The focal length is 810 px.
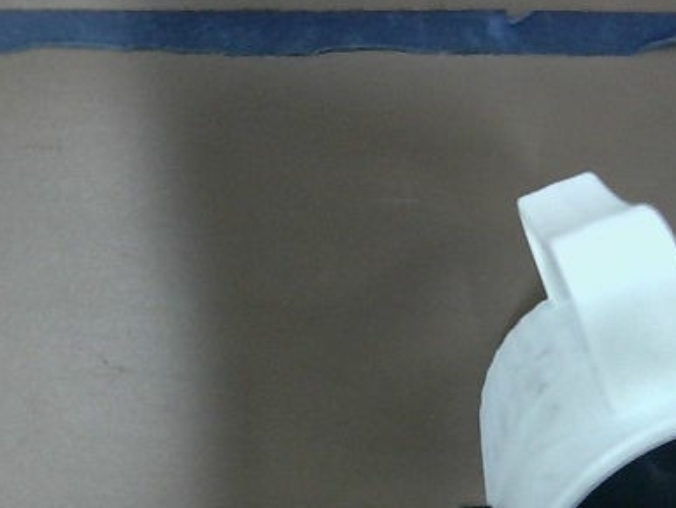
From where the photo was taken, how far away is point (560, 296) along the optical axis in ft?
0.442

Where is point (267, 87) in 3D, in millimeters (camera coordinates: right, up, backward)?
(-16, 39, -198)

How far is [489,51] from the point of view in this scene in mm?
189

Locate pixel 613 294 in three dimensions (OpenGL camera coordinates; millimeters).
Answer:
(40, -6, -115)

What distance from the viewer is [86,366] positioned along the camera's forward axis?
0.223m

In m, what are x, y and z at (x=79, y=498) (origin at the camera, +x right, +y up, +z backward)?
(-0.072, -0.069, -0.233)

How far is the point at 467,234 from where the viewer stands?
0.657 feet

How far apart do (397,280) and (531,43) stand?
0.214 feet

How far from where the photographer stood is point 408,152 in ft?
0.647

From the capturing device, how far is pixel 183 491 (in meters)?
0.229

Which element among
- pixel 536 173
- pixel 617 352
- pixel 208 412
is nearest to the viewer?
pixel 617 352

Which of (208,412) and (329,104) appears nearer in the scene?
(329,104)

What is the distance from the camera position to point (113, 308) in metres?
0.217

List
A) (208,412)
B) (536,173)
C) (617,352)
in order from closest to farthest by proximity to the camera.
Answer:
(617,352)
(536,173)
(208,412)

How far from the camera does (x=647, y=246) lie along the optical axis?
118mm

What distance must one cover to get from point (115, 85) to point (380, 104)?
63 millimetres

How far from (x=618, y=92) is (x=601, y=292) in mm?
88

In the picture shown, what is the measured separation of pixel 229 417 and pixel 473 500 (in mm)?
70

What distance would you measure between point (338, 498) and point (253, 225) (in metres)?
0.079

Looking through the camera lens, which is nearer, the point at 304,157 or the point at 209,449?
the point at 304,157

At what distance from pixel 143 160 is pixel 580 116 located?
106mm

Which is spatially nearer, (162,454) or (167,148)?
(167,148)

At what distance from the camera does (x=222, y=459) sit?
0.736ft
